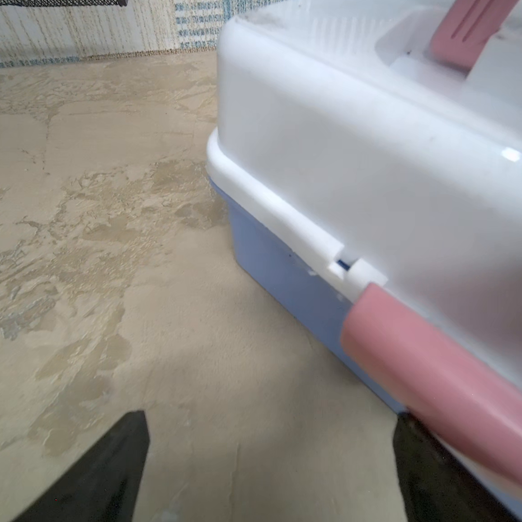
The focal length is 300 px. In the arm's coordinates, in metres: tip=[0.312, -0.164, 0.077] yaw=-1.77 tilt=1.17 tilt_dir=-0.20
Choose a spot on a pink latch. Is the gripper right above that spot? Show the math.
Pink latch: at (463, 402)
Where the gripper would land: (262, 466)
Error right in the image ~ 0.043 m
Error up in the image ~ -0.001 m
Image right, in the arm's axes = (cos(yaw), sin(yaw)) = (cos(-1.77), sin(-1.77)) = (-0.198, -0.980)
Image up, in the arm's axes = (-sin(yaw), cos(yaw)) = (0.980, -0.198)
Move = error right * image right + error up * image up = 0.043 * (-0.198, -0.980) + (-0.001) * (0.980, -0.198) = (-0.009, -0.042) m
Target = tip + move = (0.312, -0.164) + (-0.009, -0.042) = (0.303, -0.206) m
Length of the move = sqrt((-0.009)**2 + (-0.042)**2) = 0.043 m
Lined up (within 0.02 m)? 0.043 >= 0.02, so no
